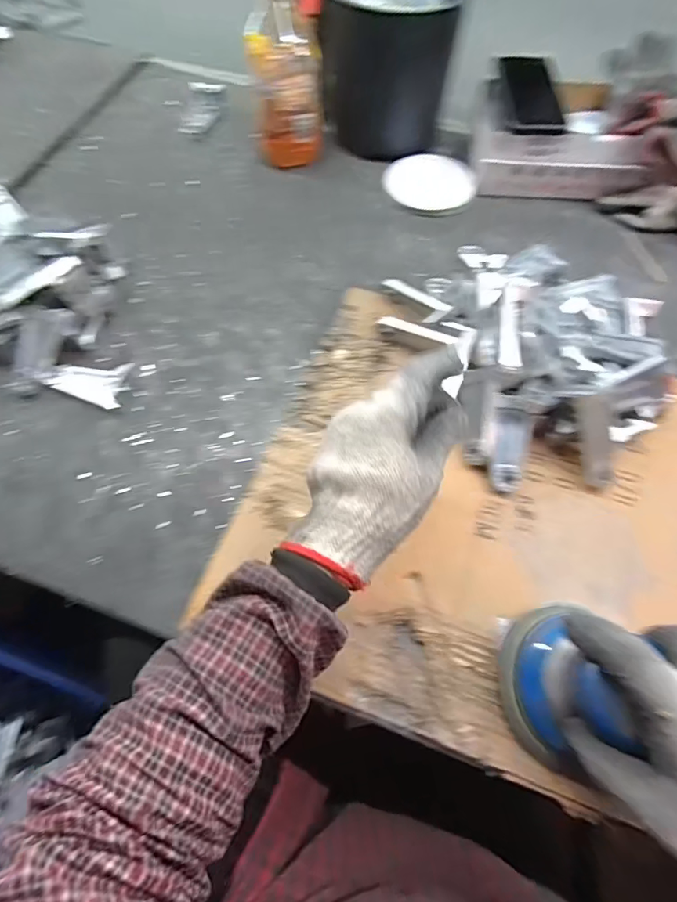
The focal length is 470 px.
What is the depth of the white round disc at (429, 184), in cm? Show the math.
Opposite edges: (381, 184), (477, 184)
Physical size parallel to the image plane ≈ 13.3 cm
Apparent size = 477 − 381 = 96 px
Distance from the camera = focal length × physical size / apparent size = 470 × 13.3 / 96 = 65.1 cm
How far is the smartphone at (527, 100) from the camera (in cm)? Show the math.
Opposite edges: (531, 56), (531, 134)
Physical size parallel to the image plane ≈ 10.0 cm
Apparent size = 134 − 56 = 78 px
Distance from the camera = focal length × physical size / apparent size = 470 × 10.0 / 78 = 60.3 cm
